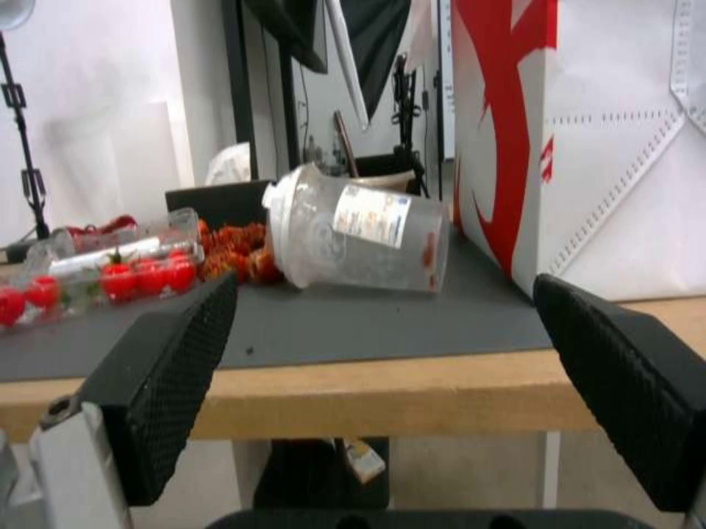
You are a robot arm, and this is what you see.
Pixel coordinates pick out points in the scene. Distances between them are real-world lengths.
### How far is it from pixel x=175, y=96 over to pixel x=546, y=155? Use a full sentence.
The actual distance between pixel x=175, y=96 and pixel x=546, y=155 is close to 863 mm.

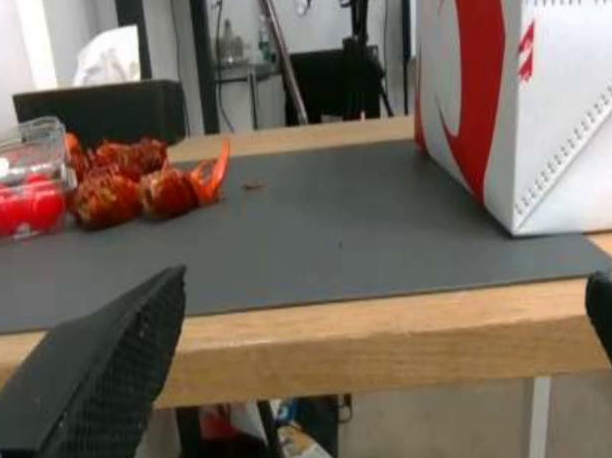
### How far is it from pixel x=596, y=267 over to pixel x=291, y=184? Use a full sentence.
The actual distance between pixel x=596, y=267 and pixel x=291, y=184 is close to 284 mm.

